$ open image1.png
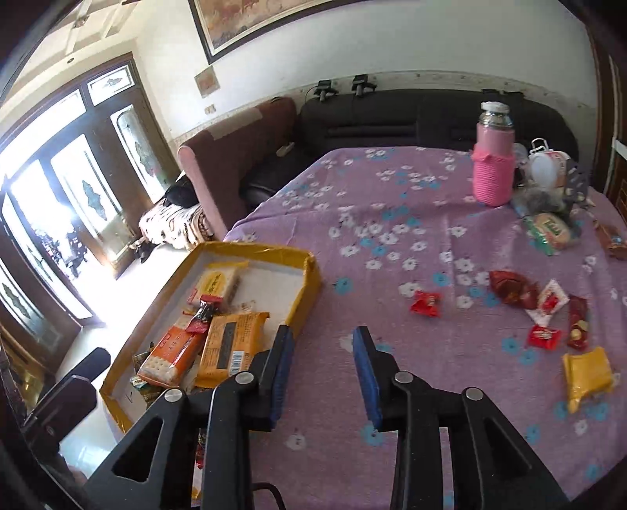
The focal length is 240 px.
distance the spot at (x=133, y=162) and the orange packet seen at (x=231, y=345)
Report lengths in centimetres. Roughly 328.9 cm.
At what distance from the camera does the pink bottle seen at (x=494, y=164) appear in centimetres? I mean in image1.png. Roughly 29.5 cm.
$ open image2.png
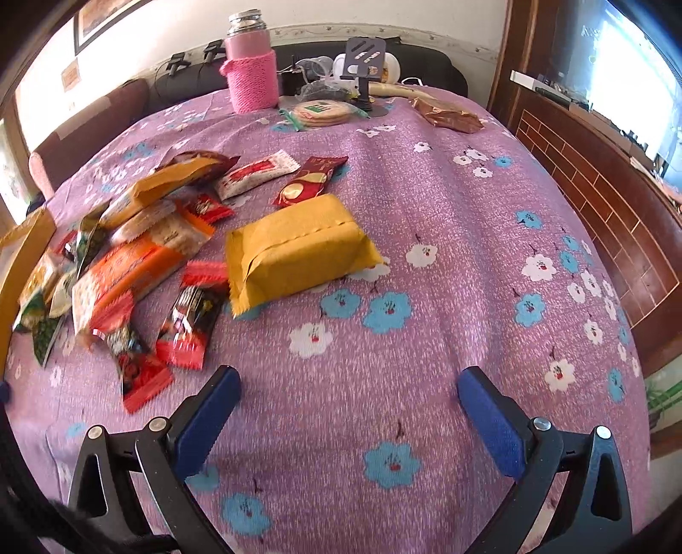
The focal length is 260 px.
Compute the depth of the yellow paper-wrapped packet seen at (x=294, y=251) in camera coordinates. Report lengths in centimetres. Roughly 12.2 cm.
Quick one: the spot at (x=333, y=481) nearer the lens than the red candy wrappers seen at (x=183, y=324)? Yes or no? Yes.
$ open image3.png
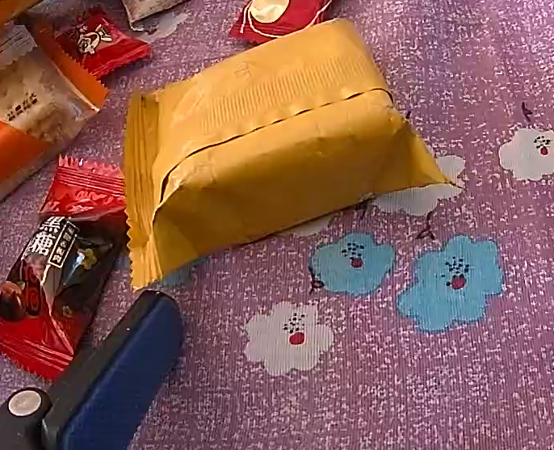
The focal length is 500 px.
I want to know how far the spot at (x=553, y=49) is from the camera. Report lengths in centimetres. Roughly 13.4 cm.
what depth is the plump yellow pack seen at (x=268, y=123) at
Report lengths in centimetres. Roughly 11.3 cm.
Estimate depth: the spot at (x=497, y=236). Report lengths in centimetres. Roughly 11.6 cm.
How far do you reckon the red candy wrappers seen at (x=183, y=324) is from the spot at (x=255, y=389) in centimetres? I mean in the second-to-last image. Roughly 4.9 cm.
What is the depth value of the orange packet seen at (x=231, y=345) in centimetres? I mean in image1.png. Roughly 24.6 cm.
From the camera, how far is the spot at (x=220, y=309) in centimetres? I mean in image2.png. Roughly 13.3 cm.
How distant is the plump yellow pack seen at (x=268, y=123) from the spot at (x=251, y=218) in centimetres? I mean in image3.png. Roughly 2.4 cm.
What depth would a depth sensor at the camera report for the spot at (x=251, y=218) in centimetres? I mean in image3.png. Roughly 12.4 cm.
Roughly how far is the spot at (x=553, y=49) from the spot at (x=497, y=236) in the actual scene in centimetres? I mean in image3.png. Roughly 7.0 cm.
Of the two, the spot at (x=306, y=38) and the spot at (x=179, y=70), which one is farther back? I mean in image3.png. The spot at (x=179, y=70).
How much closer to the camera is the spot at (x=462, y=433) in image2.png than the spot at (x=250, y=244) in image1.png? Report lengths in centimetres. 26.0 cm.
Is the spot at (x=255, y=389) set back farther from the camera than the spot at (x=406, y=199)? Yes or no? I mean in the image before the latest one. No.
